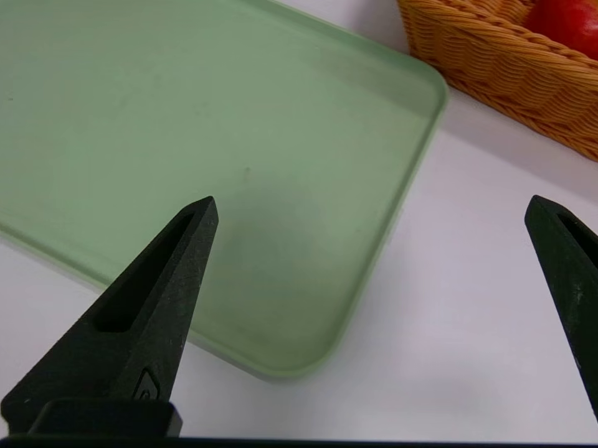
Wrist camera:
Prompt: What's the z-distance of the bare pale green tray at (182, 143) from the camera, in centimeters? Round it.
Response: 30 cm

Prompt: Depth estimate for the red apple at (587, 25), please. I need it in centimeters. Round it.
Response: 26 cm

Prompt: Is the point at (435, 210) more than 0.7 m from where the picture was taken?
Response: no

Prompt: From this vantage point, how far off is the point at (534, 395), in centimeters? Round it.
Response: 23 cm

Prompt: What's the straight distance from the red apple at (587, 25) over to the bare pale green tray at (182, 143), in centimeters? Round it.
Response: 30 cm

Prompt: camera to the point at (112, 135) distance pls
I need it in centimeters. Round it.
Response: 30 cm

